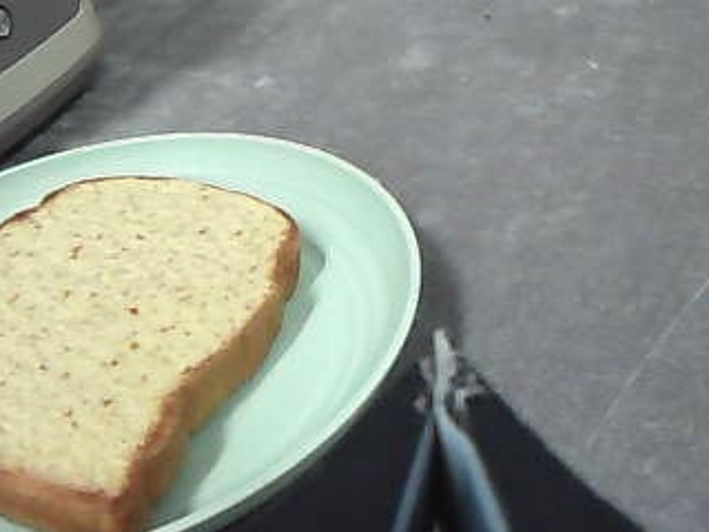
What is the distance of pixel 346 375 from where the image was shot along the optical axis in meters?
0.305

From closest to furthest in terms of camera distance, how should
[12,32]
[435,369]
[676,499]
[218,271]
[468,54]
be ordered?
[435,369] → [676,499] → [218,271] → [12,32] → [468,54]

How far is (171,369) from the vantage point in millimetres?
293

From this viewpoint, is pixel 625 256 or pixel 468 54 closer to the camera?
pixel 625 256

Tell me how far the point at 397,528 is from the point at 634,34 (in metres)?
0.421

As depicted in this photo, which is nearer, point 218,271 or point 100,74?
point 218,271

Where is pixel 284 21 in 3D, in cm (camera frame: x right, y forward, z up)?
(-3.8, 53.7, 13.3)

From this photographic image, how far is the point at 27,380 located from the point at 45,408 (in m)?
0.014

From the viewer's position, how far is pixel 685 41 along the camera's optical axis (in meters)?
0.459

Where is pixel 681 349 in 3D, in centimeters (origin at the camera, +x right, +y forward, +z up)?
(10.0, 30.1, -2.6)

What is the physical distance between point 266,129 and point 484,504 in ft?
1.191

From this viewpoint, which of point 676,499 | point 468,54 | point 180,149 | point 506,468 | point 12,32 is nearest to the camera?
point 506,468

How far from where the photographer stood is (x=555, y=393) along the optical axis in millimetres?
294

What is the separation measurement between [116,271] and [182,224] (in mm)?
30

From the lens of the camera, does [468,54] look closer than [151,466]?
No

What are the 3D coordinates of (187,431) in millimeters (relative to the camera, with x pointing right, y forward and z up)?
(-46, 288, -46)

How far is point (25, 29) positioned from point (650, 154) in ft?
0.866

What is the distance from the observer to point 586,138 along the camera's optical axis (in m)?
0.402

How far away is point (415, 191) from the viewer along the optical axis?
0.390 meters

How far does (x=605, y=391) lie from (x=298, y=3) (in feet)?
1.109

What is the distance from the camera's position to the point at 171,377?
0.953 ft

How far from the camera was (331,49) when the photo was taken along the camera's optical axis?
502 millimetres

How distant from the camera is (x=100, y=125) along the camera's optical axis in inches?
18.27
